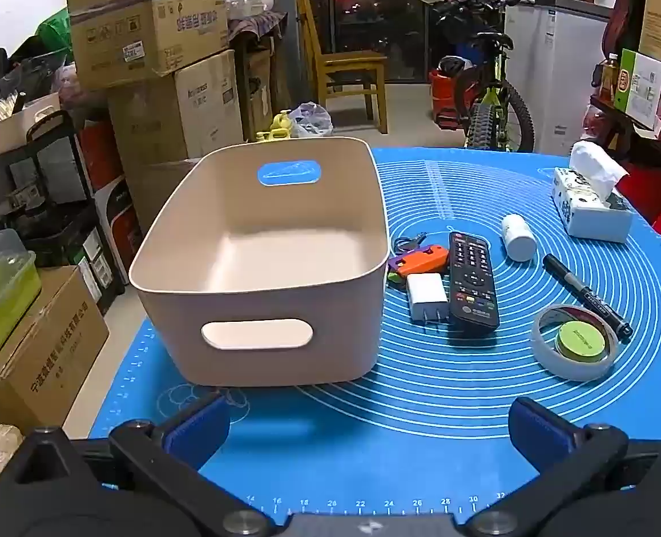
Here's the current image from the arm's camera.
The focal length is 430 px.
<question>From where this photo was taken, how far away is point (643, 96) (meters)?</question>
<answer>0.949 m</answer>
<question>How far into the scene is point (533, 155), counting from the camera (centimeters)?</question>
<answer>76.1 cm</answer>
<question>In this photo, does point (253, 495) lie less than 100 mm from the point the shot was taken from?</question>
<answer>No</answer>
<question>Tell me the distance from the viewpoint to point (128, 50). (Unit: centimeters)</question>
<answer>86.0 cm</answer>
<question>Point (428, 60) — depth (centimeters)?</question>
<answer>309.2 cm</answer>
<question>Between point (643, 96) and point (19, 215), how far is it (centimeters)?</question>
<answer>185.7 cm</answer>
